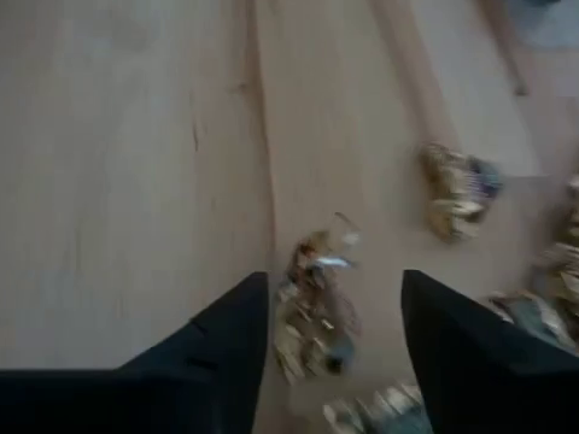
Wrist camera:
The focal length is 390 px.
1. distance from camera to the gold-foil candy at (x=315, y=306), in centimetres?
13.9
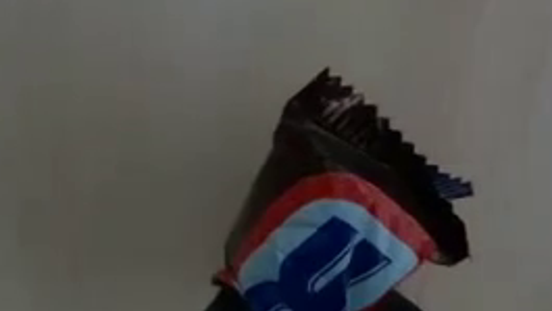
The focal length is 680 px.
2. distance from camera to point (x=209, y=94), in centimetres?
11.6
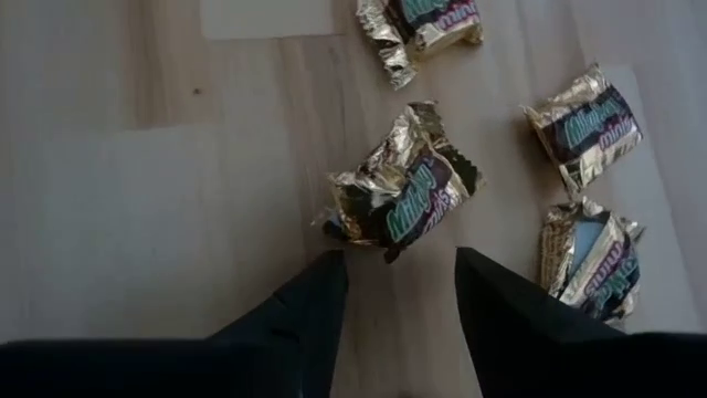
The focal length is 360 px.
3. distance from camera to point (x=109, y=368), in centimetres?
3.6
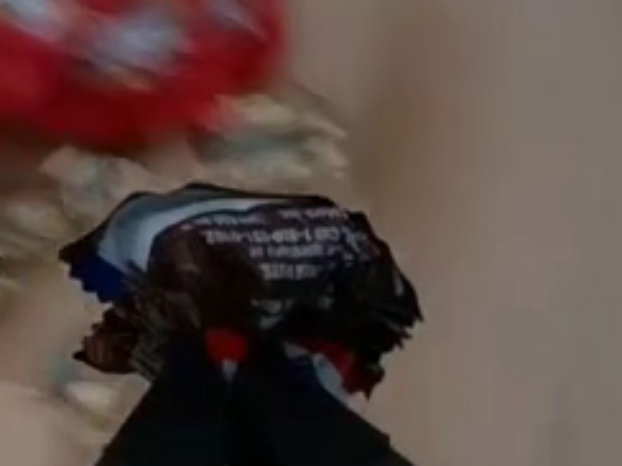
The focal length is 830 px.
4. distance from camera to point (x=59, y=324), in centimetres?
28.9
